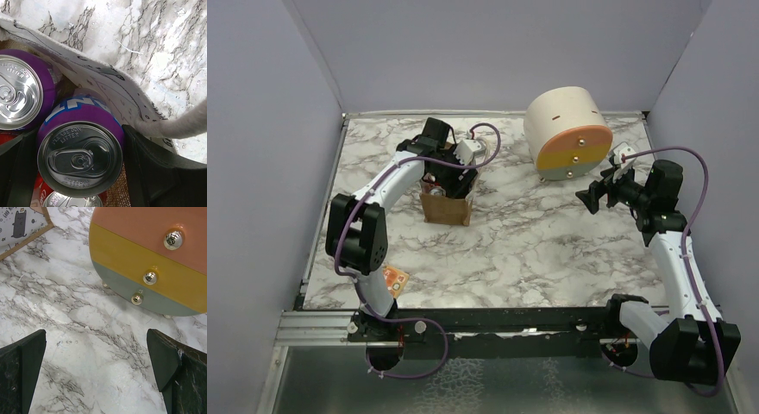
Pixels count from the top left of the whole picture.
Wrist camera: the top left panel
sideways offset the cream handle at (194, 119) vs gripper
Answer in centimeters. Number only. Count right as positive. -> 4.7
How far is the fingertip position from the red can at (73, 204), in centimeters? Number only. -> 6.7
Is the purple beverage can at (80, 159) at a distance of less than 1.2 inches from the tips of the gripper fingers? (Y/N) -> N
